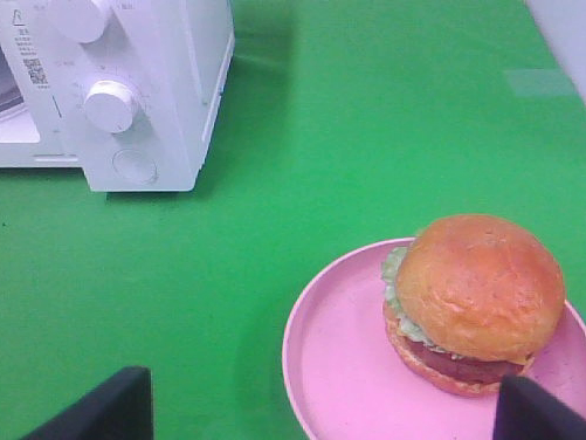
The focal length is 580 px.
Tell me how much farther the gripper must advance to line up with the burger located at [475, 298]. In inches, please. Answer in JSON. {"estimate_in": 7.8}
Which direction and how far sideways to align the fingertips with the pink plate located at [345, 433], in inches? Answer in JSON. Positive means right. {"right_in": 0.6}
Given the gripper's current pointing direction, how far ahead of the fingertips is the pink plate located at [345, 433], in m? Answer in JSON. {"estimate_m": 0.209}
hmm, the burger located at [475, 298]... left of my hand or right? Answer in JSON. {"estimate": "right"}
